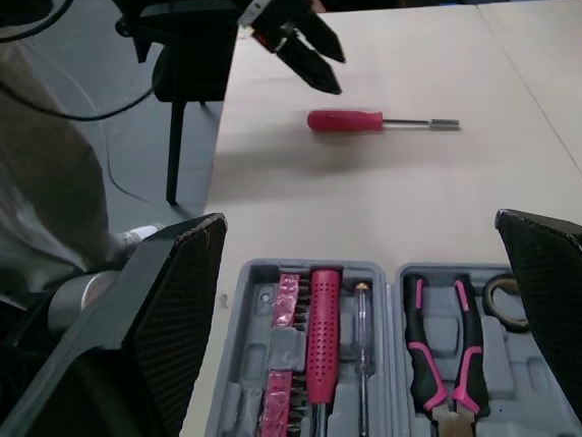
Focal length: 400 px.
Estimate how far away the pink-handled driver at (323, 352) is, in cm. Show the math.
Physical span: about 2.2 cm
Edge pixels: (308, 352), (338, 353)
Apparent span = sqrt((338 - 308)^2 + (353 - 352)^2) = 30 px
Depth = focal length * physical span / apparent span = 400 * 2.2 / 30 = 29.3 cm
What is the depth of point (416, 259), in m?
0.352
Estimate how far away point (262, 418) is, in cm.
26.3
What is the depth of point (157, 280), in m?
0.065
